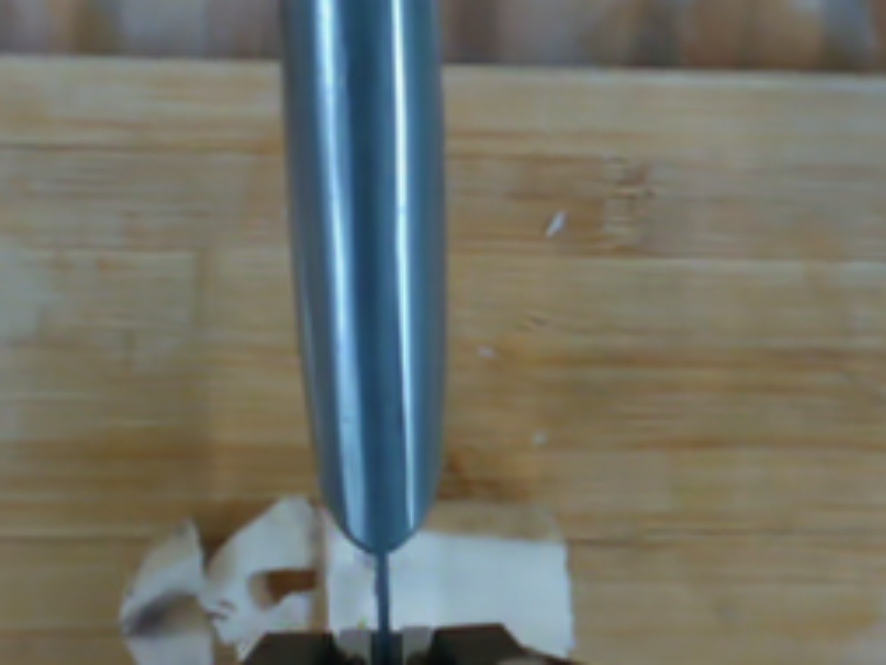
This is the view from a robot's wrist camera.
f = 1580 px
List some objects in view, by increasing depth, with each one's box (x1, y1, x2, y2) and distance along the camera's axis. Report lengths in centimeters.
- white vegetable slice: [326, 504, 574, 658]; 30.4 cm
- white vegetable slice: [203, 497, 322, 658]; 31.1 cm

